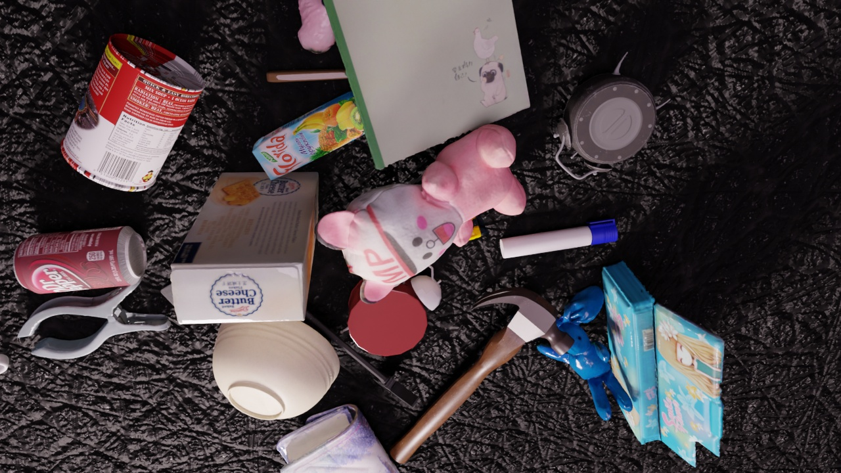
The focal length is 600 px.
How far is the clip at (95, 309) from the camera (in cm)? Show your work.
Opposite edges: (33, 355), (160, 314)
Physical span ≈ 15.6 cm
Span in pixels = √((160 - 33)² + (355 - 314)²) = 133 px
Depth = focal length × physical span / span in pixels = 600 × 15.6 / 133 = 70.4 cm
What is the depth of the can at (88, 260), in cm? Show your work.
Opposite edges: (13, 266), (146, 254)
Physical span ≈ 14.2 cm
Span in pixels = √((146 - 13)² + (266 - 254)²) = 134 px
Depth = focal length × physical span / span in pixels = 600 × 14.2 / 134 = 63.6 cm
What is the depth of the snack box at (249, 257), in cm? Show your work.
Opposite edges: (170, 264), (312, 263)
Physical span ≈ 13.3 cm
Span in pixels = √((312 - 170)² + (264 - 263)²) = 142 px
Depth = focal length × physical span / span in pixels = 600 × 13.3 / 142 = 56.2 cm
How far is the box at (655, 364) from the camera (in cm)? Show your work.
Opposite edges: (624, 263), (641, 443)
Physical span ≈ 21.4 cm
Span in pixels = √((641 - 624)² + (443 - 263)²) = 181 px
Depth = focal length × physical span / span in pixels = 600 × 21.4 / 181 = 70.9 cm
